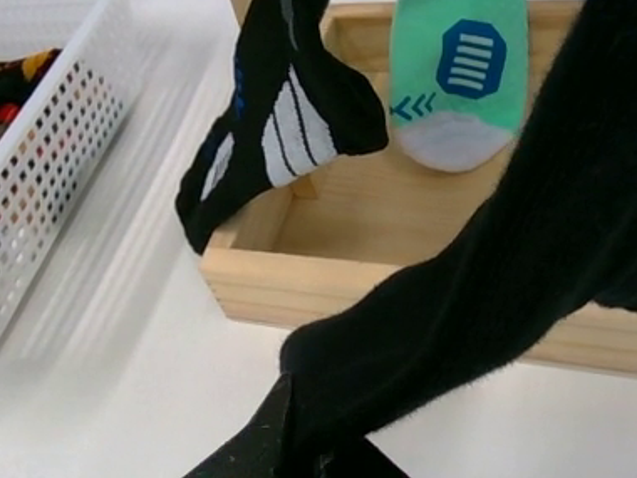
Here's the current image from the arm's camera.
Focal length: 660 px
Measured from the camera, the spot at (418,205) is 408mm away.
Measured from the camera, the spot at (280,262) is 339mm away.
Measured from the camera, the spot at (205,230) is 371mm away.
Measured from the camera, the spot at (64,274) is 441mm away.
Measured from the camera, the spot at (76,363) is 390mm away.
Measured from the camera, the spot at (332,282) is 328mm away.
